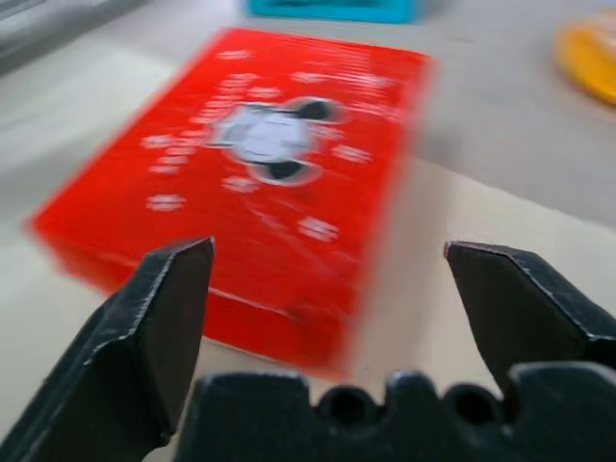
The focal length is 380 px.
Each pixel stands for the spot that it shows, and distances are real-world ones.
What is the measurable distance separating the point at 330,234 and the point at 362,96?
0.105 metres

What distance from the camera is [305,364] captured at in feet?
0.506

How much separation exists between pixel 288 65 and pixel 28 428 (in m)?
0.243

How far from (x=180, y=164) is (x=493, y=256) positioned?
16.0cm

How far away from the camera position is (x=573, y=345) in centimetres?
6.0

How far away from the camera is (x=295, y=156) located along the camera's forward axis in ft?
0.643

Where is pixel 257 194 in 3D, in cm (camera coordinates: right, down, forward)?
(-2.2, -1.7, 18.0)

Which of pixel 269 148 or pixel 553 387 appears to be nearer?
pixel 553 387

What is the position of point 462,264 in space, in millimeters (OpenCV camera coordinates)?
(40, 9, 96)

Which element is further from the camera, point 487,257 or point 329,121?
point 329,121

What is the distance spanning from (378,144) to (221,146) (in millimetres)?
83

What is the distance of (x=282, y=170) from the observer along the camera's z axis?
0.189 m

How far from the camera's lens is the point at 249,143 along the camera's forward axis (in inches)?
8.02

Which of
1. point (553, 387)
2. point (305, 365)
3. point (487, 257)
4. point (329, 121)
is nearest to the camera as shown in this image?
point (553, 387)

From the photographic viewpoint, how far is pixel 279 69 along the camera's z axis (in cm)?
24.7

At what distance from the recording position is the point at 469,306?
0.308 ft

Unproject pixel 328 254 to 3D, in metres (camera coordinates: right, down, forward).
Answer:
(0.010, 0.010, 0.155)

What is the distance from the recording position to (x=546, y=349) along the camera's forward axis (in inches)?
2.58

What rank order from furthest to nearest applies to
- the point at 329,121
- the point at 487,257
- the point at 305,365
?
the point at 329,121, the point at 305,365, the point at 487,257

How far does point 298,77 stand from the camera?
0.787 ft

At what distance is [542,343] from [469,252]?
0.030m

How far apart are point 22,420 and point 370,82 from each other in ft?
0.759

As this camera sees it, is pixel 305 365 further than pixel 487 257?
Yes
